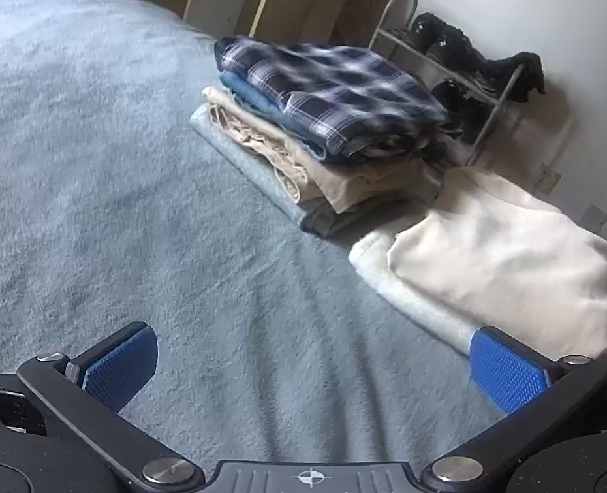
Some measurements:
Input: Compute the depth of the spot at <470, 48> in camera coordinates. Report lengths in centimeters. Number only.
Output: 128.2
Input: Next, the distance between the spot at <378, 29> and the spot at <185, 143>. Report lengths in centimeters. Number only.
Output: 99.7
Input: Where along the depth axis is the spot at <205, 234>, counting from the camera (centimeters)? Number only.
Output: 47.4
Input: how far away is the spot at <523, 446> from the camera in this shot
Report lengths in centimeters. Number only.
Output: 7.0
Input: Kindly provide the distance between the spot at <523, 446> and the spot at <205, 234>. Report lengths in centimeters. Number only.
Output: 42.8
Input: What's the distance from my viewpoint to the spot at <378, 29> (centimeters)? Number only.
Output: 134.8
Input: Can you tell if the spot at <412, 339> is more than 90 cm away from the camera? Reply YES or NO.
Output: NO
